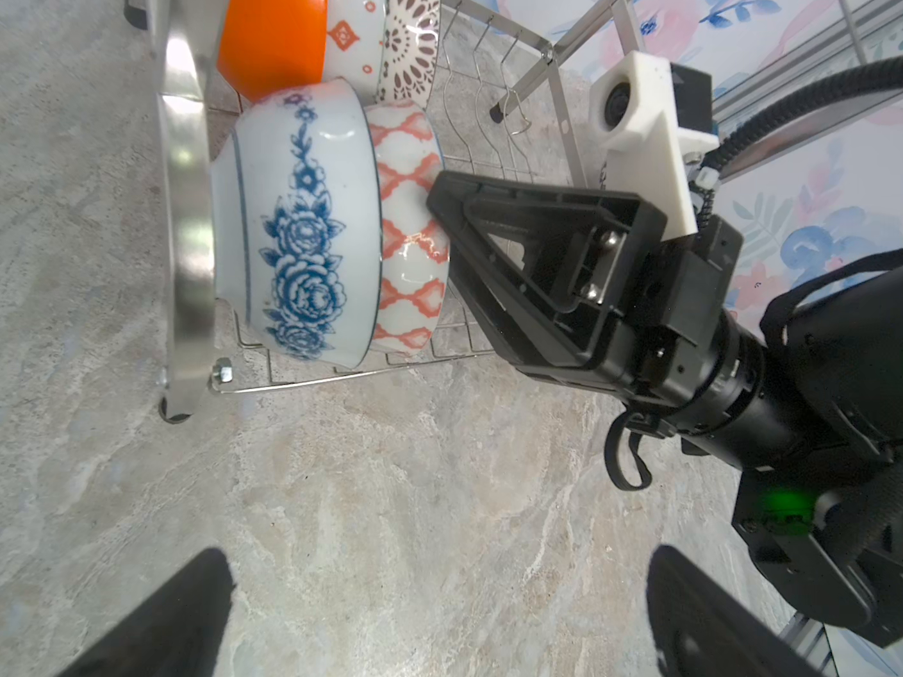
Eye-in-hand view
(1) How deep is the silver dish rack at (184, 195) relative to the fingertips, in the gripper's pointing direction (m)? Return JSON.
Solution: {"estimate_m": 0.060}
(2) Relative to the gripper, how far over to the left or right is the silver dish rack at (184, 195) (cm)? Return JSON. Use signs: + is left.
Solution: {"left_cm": 6.9}
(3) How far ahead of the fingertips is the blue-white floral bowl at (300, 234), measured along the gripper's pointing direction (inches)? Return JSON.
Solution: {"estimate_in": 3.2}
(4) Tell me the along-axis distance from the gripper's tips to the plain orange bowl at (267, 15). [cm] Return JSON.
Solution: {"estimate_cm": 16.4}
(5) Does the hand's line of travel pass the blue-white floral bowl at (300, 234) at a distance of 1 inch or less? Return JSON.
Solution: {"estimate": false}
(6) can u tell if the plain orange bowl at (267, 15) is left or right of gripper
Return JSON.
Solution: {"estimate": "left"}
